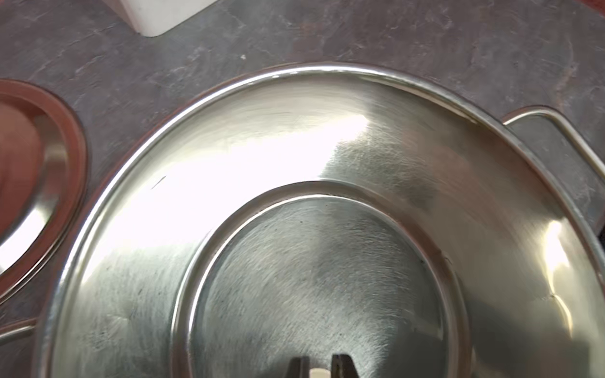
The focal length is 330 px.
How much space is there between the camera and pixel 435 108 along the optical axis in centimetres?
20.2

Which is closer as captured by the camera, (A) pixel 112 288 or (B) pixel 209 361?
(A) pixel 112 288

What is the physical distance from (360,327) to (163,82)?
1.125ft

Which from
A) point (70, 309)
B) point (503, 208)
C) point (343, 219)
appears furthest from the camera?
point (343, 219)

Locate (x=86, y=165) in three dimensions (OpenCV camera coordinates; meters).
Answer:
(-0.226, -0.023, 0.358)

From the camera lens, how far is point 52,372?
139mm

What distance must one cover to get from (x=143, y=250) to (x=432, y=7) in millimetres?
478

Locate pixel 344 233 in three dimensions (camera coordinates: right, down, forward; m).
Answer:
(0.043, 0.042, 0.329)

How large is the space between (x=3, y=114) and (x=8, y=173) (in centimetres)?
7.6

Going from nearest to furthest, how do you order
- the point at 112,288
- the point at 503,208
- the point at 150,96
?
the point at 112,288
the point at 503,208
the point at 150,96

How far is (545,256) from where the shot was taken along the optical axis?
185mm

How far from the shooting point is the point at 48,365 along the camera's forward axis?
0.456 ft

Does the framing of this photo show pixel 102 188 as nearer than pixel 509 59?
Yes

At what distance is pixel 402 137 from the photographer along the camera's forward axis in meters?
0.241

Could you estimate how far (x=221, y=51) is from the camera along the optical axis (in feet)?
1.389

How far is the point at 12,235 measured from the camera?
319mm

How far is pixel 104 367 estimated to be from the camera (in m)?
0.174

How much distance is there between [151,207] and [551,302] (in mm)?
244

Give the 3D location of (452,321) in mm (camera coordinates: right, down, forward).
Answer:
(139, 114, 295)

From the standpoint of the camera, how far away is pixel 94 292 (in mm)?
169

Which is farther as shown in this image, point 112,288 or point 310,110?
point 310,110

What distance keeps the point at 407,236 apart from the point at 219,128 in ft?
0.697

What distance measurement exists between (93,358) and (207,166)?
0.118m
